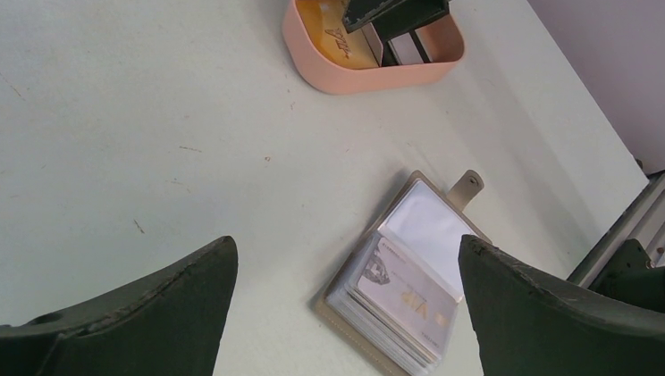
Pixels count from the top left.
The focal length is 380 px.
Taking depth into account, the spot at pixel (130, 36) and the spot at pixel (380, 4) are 196 mm apart.
Straight-line distance, the spot at pixel (347, 366) to the spot at pixel (79, 132): 245 mm.
Between the spot at pixel (289, 116) and the spot at pixel (12, 223), the greater distance from the camera belongs to the spot at pixel (289, 116).
